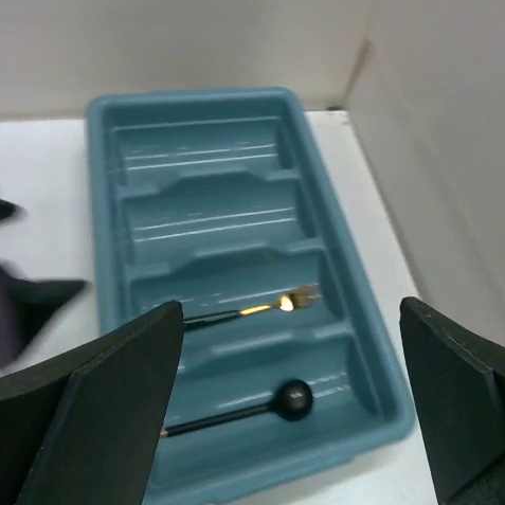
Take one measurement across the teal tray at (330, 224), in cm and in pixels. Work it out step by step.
Physical span ≈ 29.5 cm
Edge pixels: (98, 316), (355, 249)
Apparent span = √((355 − 98)² + (316 − 249)²) = 266 px
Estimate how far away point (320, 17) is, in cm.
61.8
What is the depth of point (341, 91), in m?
0.757
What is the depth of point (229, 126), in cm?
63.8
